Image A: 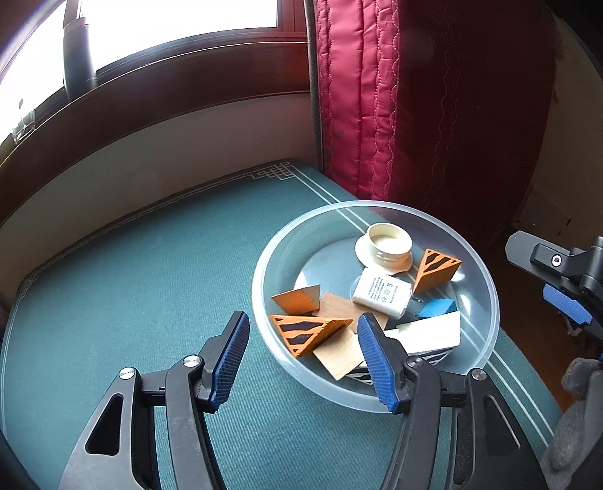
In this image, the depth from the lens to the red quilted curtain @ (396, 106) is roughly 20.4 centimeters.
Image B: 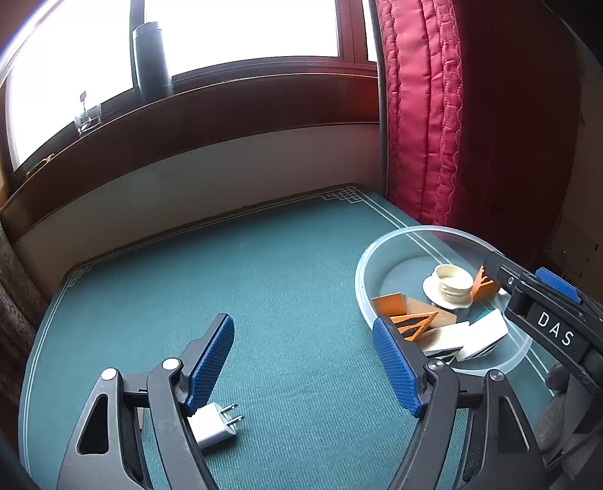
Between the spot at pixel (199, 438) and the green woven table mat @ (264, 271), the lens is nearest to the spot at pixel (199, 438).
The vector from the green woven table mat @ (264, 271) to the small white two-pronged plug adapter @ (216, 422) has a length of 20.6 centimeters.
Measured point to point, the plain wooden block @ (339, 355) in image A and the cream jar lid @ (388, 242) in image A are 14.1 centimeters apart.
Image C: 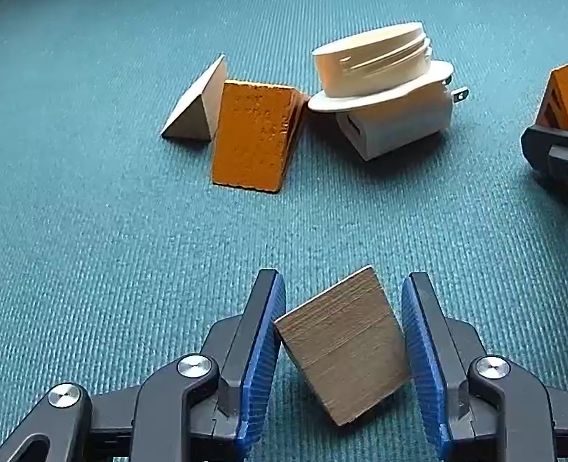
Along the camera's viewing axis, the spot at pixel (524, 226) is 15.4 centimeters out.
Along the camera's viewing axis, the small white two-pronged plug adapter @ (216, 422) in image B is 13.4 centimeters out.
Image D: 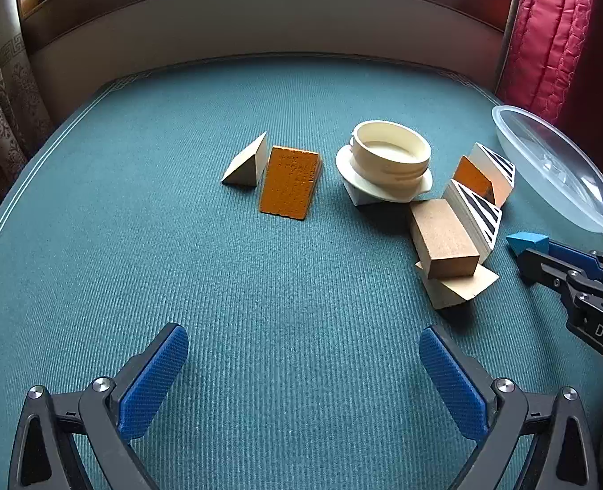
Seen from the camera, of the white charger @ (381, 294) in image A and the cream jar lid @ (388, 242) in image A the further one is the cream jar lid.
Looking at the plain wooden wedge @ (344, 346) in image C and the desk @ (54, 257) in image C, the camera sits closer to the plain wooden wedge.
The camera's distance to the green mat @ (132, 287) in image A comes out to 23.2 centimeters.
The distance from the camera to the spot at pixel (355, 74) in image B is 43.3 centimeters.
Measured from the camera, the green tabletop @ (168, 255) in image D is 14.9 centimeters away.
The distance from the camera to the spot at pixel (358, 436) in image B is 13.8 centimeters.
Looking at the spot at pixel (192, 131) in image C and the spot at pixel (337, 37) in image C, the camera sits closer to the spot at pixel (192, 131) in image C.
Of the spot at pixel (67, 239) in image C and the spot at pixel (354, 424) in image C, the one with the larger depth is the spot at pixel (67, 239) in image C.
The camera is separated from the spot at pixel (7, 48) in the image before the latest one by 28.4 centimeters.
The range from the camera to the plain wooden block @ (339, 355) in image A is 14.4 centimeters.
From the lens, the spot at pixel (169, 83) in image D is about 33.3 centimeters away.
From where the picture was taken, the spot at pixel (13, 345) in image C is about 14.6 centimeters away.
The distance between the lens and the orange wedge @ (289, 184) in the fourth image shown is 16.5 centimeters.
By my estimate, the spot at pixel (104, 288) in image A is 23.0 centimeters from the camera.
